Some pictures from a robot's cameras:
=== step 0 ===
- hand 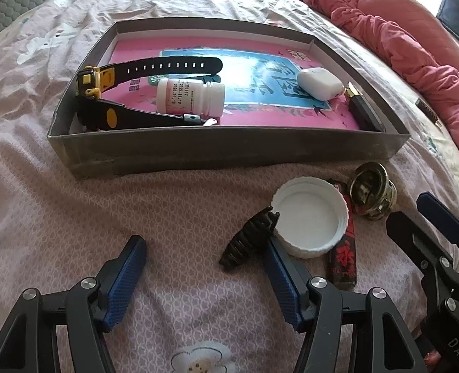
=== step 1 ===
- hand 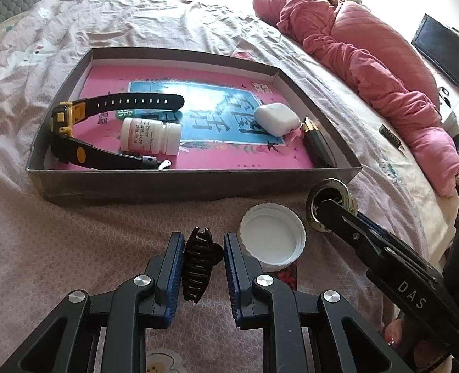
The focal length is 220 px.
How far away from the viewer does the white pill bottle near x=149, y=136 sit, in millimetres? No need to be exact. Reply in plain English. About 150 millimeters from the camera.
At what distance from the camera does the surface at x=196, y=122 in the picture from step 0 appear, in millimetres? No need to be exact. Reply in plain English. Around 119 millimeters.
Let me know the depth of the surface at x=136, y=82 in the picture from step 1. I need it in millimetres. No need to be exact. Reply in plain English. The surface at x=136, y=82 in the picture from step 1 sits about 226 millimeters away.
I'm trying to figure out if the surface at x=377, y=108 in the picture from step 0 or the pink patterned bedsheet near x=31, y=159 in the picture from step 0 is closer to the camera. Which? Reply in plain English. That's the pink patterned bedsheet near x=31, y=159 in the picture from step 0.
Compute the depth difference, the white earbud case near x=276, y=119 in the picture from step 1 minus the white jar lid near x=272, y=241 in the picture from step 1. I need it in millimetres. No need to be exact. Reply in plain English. by 80 millimeters
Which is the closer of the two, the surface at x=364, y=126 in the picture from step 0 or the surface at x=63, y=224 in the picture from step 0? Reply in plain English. That would be the surface at x=63, y=224 in the picture from step 0.
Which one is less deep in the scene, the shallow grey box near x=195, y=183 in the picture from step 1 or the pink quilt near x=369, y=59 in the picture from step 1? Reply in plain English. the shallow grey box
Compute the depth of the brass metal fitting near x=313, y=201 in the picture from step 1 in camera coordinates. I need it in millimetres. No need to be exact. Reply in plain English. I'd say 167 millimeters.
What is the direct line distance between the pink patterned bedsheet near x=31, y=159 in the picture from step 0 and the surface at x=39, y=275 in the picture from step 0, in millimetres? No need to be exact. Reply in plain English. Close to 81 millimeters.
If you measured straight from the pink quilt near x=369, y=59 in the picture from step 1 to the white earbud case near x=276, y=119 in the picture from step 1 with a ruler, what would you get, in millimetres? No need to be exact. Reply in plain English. Around 679 millimeters.
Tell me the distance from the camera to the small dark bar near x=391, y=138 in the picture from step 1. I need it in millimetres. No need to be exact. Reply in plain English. Estimated at 451 millimeters.
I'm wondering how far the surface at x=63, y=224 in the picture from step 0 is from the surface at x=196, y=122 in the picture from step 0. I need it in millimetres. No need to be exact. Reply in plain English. Approximately 98 millimeters.
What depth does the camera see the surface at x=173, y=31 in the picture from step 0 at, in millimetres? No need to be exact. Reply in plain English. Its depth is about 229 millimeters.
